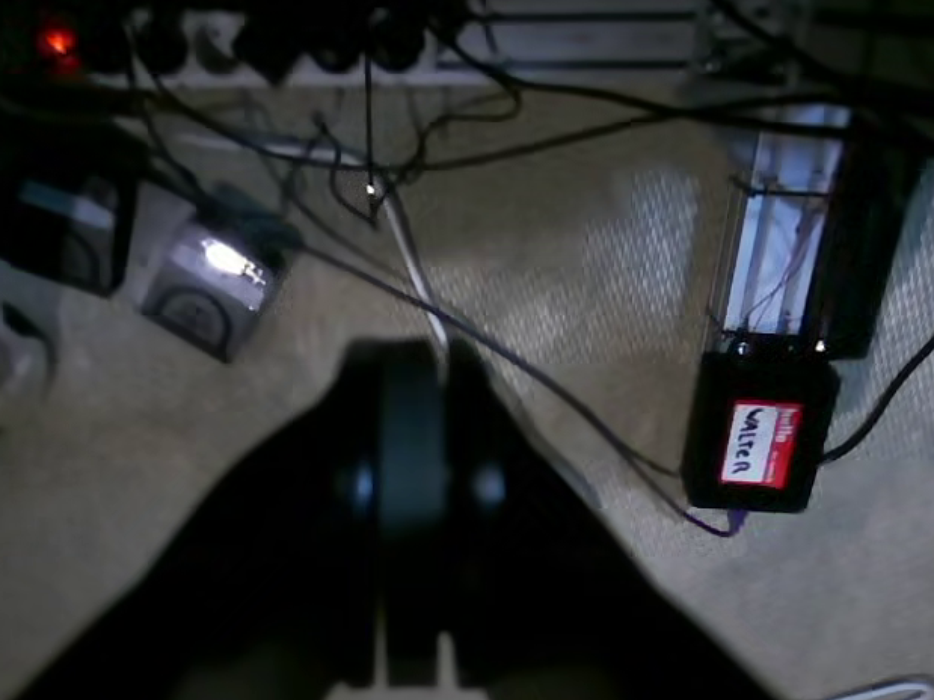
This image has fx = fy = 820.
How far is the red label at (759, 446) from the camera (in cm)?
65.8
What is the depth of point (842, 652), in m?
0.84
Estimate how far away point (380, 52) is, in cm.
54.8
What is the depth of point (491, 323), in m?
0.73
